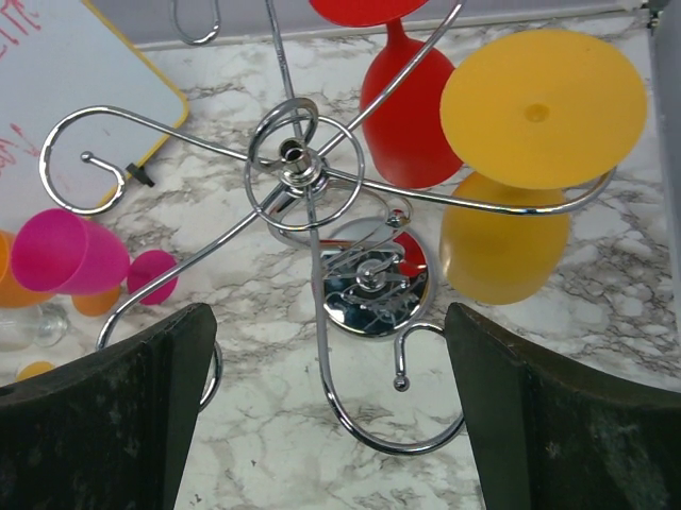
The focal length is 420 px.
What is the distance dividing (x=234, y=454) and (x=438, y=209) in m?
0.379

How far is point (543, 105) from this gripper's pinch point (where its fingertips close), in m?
0.116

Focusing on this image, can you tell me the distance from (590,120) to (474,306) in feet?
1.131

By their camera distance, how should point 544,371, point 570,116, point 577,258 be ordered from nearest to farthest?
1. point 544,371
2. point 570,116
3. point 577,258

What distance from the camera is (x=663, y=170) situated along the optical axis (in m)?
0.475

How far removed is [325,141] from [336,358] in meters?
0.279

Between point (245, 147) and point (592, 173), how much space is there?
0.496 m

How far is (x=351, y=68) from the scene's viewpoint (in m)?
0.571

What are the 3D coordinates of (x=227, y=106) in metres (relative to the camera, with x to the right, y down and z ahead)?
(-0.166, -0.216, 0.592)

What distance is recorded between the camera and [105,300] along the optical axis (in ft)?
1.821

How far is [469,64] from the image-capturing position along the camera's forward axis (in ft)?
0.569

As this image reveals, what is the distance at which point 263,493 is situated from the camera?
47.1cm

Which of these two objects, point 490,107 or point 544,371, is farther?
point 490,107

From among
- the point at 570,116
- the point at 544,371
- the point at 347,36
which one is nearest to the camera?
the point at 544,371

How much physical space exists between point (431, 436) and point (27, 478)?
446 mm

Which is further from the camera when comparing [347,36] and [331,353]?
[347,36]

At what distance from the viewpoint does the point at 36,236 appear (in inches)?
16.46

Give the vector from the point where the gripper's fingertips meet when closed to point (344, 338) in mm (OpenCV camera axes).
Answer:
(6, 75, 344)

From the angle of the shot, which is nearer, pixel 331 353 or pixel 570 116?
pixel 570 116

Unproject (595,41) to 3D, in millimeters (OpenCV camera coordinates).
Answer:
(99, -85, 162)

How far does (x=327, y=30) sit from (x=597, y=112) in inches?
20.79

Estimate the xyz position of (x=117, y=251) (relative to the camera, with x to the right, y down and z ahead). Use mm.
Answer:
(-239, -7, 437)

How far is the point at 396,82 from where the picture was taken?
0.199 metres

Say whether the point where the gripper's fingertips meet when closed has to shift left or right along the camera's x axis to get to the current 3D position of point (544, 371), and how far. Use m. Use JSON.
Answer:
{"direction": "right", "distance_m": 0.046}

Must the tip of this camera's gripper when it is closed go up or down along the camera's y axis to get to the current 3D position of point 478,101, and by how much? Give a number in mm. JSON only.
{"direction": "up", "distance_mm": 83}

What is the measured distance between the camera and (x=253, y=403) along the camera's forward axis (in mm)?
495

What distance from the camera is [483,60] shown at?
173mm
